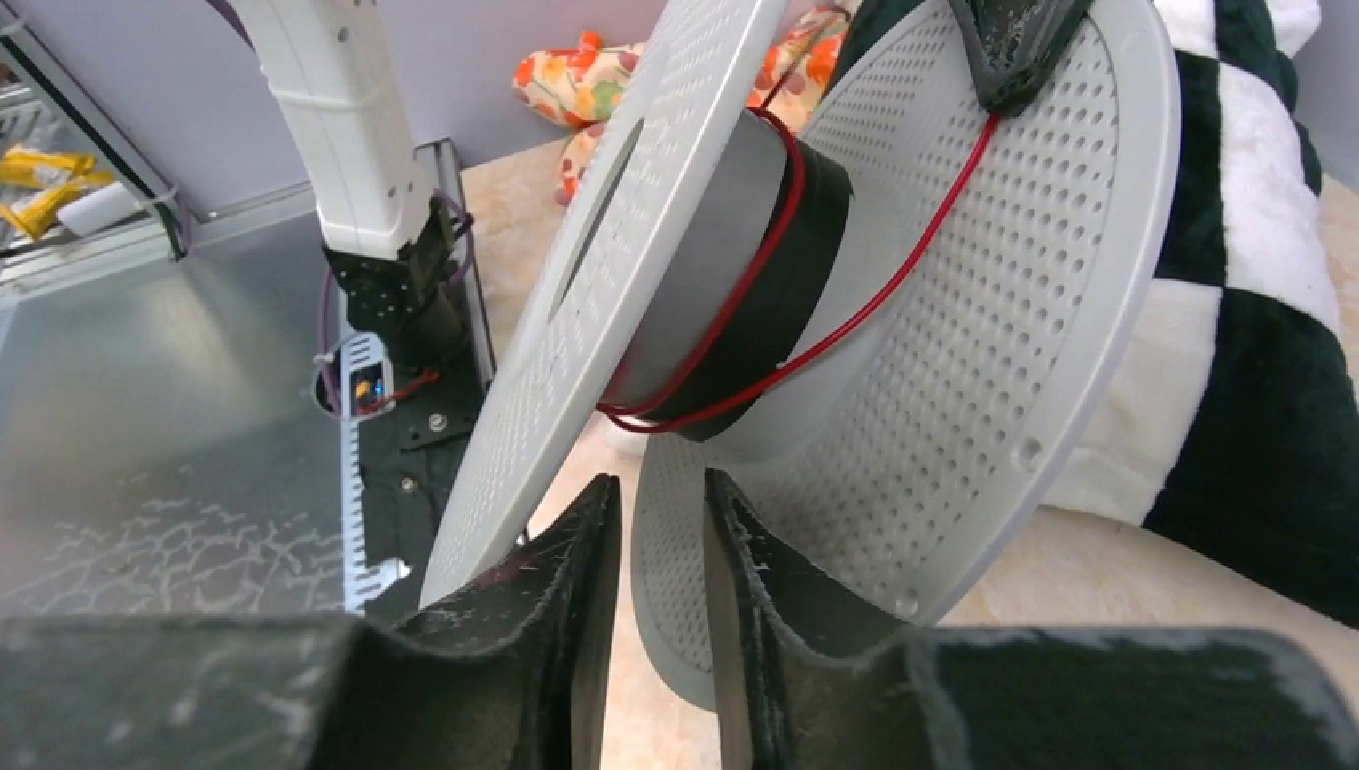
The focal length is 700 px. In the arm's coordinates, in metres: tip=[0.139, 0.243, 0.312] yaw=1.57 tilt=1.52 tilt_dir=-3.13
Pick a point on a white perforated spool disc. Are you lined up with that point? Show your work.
White perforated spool disc: at (893, 457)
Spot straight below the gripper: (683, 571)
Offset right in the image ~ 0.046 m
Offset up in the image ~ -0.004 m
Image right, in the arm's axes = (cos(yaw), sin(yaw)) = (cos(1.57), sin(1.57)) = (0.001, 1.000)
Image up, in the arm's axes = (-sin(yaw), cos(yaw)) = (-1.000, 0.001)
Move = offset right * image right + offset up * image up = 0.046 * (0.001, 1.000) + (-0.004) * (-1.000, 0.001) = (0.004, 0.046) m
Target = tip + move = (0.139, 0.243) + (0.004, 0.046) = (0.143, 0.289) m
Distance to move = sqrt(0.004**2 + 0.046**2) = 0.046 m
Lined up (within 0.02 m)? 0.046 >= 0.02, so no
